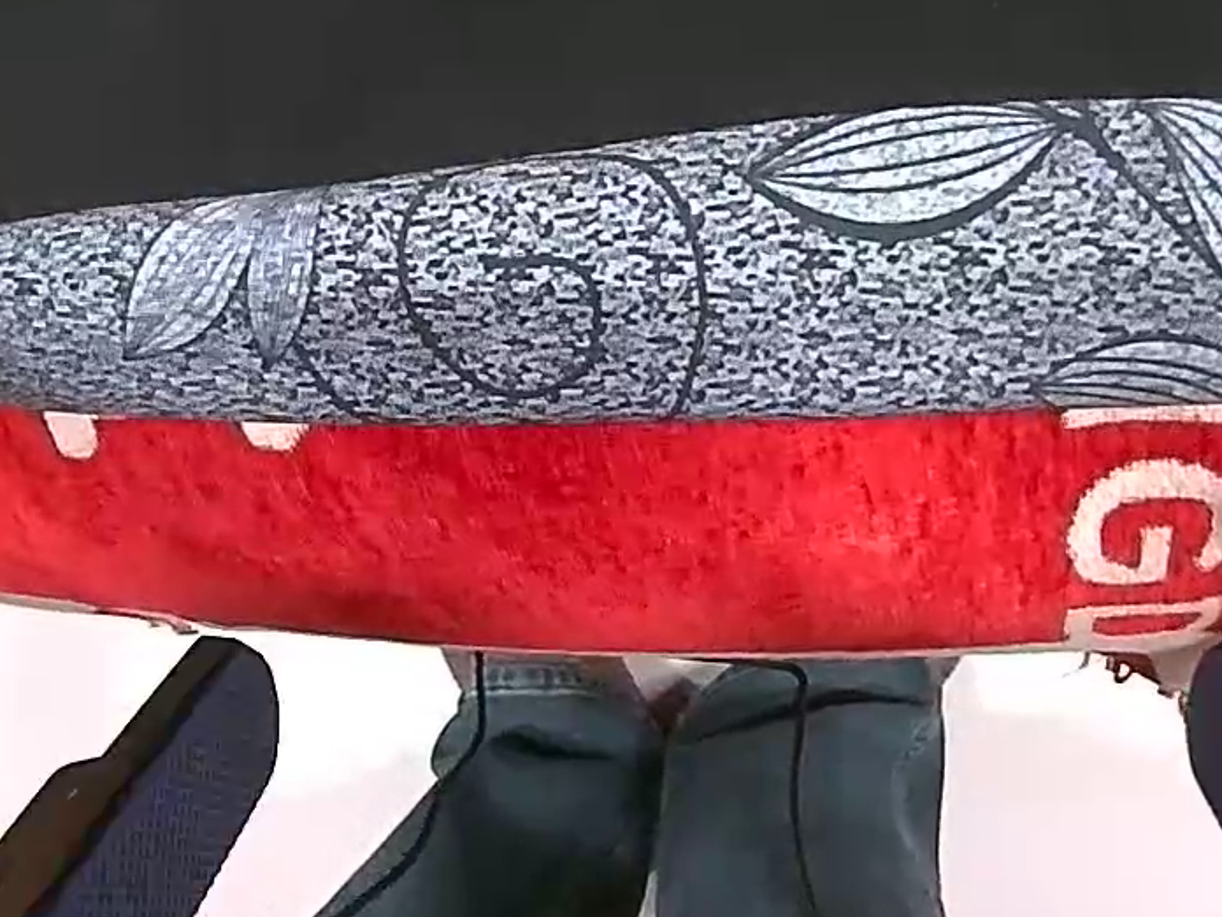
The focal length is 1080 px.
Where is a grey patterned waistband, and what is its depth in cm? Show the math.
Position in the image: (1003, 255)
Edges: (844, 117), (855, 414)
Apparent size = √((855 − 844)² + (414 − 117)²) = 297 px
True size ≈ 4.6 cm
Distance from the camera = focal length × true size / apparent size = 1080 × 4.6 / 297 = 16.7 cm
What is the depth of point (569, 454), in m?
0.20
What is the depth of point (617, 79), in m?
0.16
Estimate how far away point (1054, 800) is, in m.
0.66
